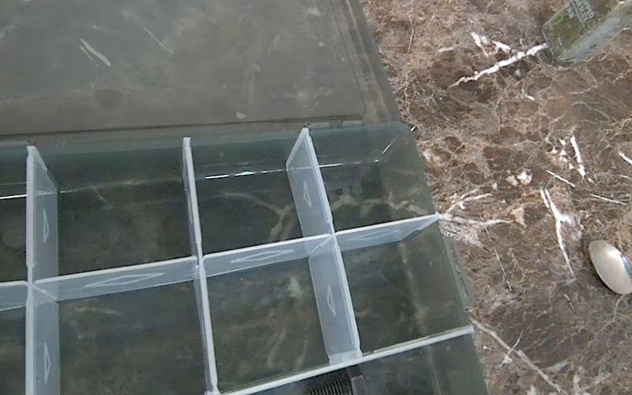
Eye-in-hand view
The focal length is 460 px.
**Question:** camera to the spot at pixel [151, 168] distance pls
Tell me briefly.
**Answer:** The depth is 28.7 cm.

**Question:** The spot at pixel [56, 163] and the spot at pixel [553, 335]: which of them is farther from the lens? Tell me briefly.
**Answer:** The spot at pixel [553, 335] is more distant.

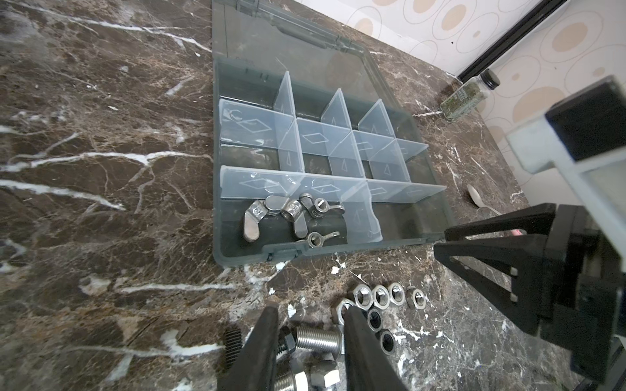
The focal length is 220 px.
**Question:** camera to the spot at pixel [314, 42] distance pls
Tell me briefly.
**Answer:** The depth is 40.1 cm.

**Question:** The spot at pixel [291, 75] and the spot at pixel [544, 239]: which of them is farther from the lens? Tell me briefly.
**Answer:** The spot at pixel [291, 75] is more distant.

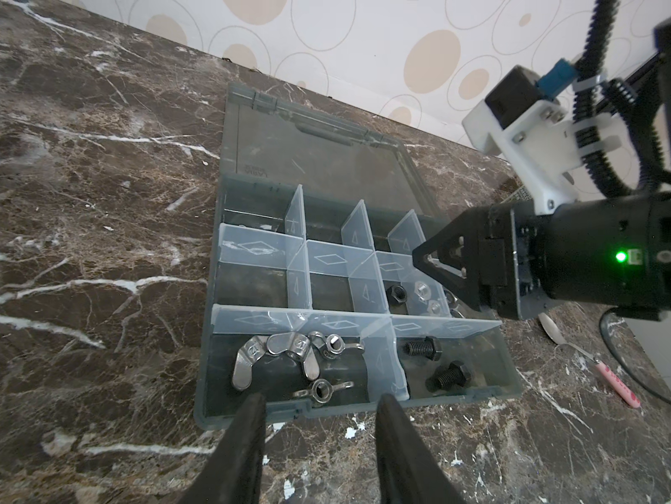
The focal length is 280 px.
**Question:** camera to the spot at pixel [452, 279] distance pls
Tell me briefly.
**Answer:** The depth is 22.7 cm.

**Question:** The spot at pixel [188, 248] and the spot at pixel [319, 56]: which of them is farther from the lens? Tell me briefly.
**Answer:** The spot at pixel [319, 56] is more distant.

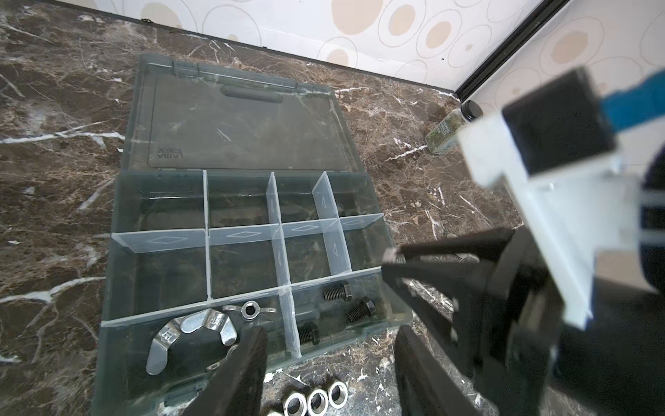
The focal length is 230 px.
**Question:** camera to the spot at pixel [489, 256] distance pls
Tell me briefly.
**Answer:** The depth is 15.3 cm.

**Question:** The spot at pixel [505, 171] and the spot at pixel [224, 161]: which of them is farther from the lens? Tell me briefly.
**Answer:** The spot at pixel [224, 161] is more distant.

